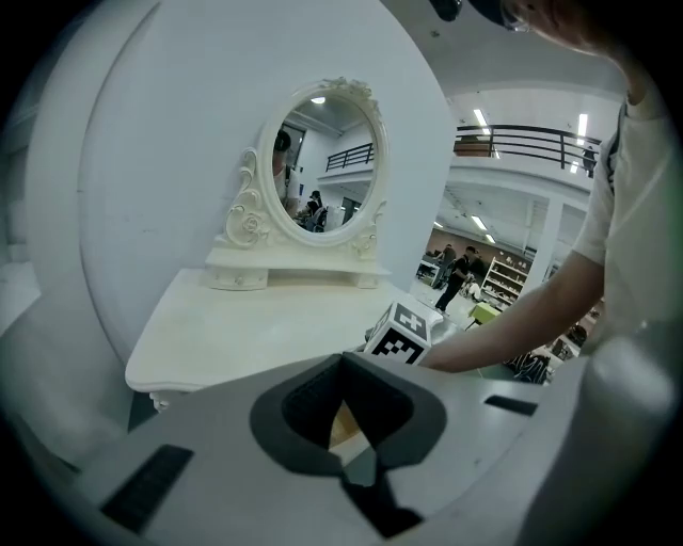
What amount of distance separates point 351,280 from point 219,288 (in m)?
0.523

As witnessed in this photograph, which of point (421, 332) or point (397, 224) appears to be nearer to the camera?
point (421, 332)

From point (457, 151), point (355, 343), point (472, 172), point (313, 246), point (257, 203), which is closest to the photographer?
point (355, 343)

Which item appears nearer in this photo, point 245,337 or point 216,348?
point 216,348

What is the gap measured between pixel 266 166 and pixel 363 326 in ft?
1.891

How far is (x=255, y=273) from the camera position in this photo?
450 mm

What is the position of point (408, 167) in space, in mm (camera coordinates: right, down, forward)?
(365, -567, 734)

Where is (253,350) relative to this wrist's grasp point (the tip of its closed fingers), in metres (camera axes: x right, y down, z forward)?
(-0.176, 0.096, 0.167)

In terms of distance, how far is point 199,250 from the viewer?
448mm

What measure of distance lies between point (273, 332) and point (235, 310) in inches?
4.82

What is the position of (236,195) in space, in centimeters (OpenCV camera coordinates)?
(-33.2, -25.2, 43.8)

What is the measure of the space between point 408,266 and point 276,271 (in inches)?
34.37

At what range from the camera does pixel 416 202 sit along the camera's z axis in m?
0.876

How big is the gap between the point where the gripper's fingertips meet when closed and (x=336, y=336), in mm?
293

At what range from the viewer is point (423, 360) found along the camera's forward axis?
20.7 cm

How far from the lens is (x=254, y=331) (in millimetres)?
323

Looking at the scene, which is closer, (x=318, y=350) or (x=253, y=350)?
(x=253, y=350)

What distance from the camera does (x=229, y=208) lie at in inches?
17.28

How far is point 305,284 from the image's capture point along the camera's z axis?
0.612 metres

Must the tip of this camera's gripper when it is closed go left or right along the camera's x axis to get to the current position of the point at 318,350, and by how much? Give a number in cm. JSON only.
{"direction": "left", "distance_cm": 5.3}

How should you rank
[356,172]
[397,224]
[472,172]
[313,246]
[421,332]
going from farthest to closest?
[356,172] > [472,172] > [397,224] > [313,246] > [421,332]

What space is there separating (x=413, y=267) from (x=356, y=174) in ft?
12.468

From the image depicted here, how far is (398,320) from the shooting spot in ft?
0.634

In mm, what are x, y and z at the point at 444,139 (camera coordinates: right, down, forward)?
(723, -935, 805)

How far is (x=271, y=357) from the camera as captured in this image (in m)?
0.274

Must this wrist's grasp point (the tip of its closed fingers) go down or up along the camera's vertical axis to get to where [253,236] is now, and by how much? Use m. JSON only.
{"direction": "up", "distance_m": 0.182}

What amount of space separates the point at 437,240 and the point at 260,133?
5777 mm
